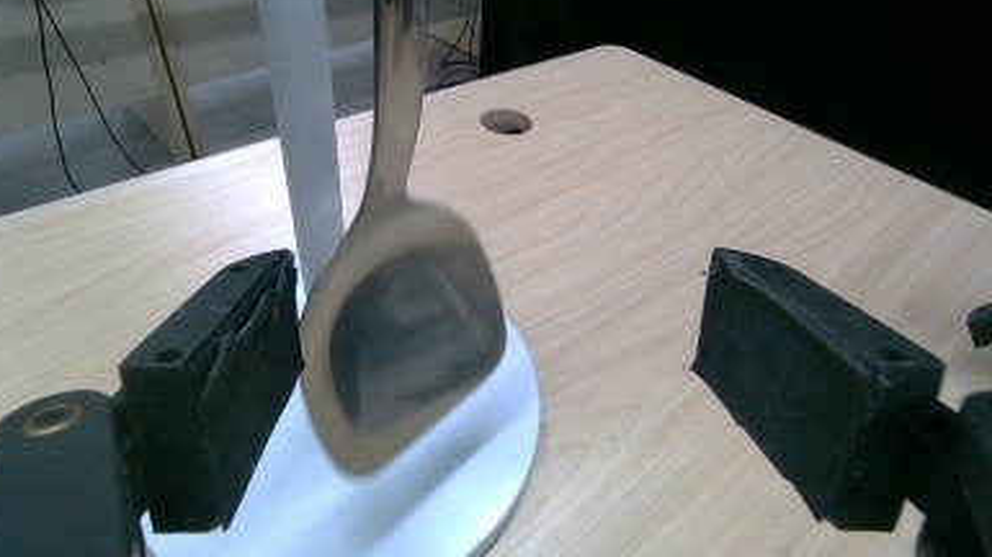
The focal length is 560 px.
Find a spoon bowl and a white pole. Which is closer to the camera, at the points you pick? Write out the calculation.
Spoon bowl: pixel (408, 326), depth: about 19.2 cm
White pole: pixel (300, 94), depth: about 17.2 cm
Compare the depths: 17.2 < 19.2
Answer: white pole
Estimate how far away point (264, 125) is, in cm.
174.3
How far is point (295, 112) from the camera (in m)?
0.176
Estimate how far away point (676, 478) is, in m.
0.273
